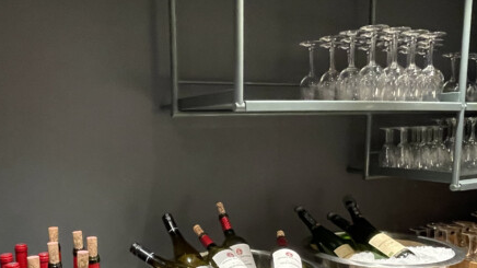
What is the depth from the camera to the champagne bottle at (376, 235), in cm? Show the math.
Edges: (343, 199), (407, 257)
True size across the view ≈ 25.4 cm
Apparent size = √((407 − 343)² + (257 − 199)²) = 86 px
Focal length ≈ 480 px
Distance from the camera = focal length × true size / apparent size = 480 × 25.4 / 86 = 141.8 cm
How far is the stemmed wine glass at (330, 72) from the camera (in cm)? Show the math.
Edges: (329, 35), (327, 100)
True size across the view ≈ 18.0 cm
Apparent size = √((329 − 327)² + (100 − 35)²) = 65 px
Distance from the camera = focal length × true size / apparent size = 480 × 18.0 / 65 = 132.9 cm
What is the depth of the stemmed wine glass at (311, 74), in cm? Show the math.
Edges: (309, 40), (309, 100)
True size across the view ≈ 17.8 cm
Apparent size = 100 − 40 = 60 px
Distance from the camera = focal length × true size / apparent size = 480 × 17.8 / 60 = 142.4 cm
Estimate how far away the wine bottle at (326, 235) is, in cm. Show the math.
Edges: (295, 209), (353, 254)
True size across the view ≈ 23.5 cm
Apparent size = √((353 − 295)² + (254 − 209)²) = 73 px
Distance from the camera = focal length × true size / apparent size = 480 × 23.5 / 73 = 154.5 cm
